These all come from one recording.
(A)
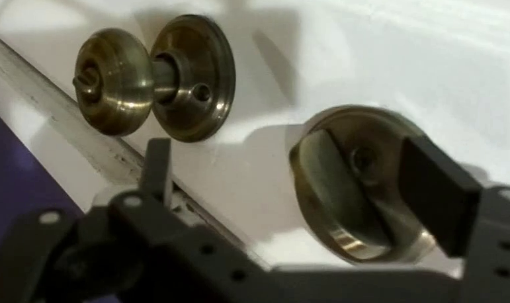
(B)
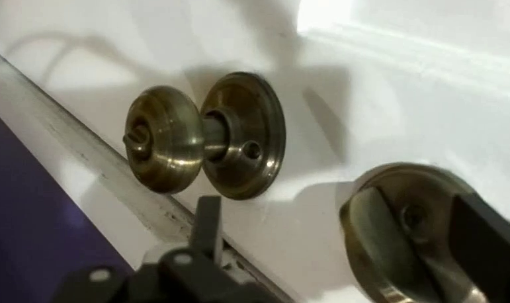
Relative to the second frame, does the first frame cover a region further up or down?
down
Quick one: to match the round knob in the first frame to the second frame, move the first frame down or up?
down
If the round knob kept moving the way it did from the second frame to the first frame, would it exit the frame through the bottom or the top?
the top
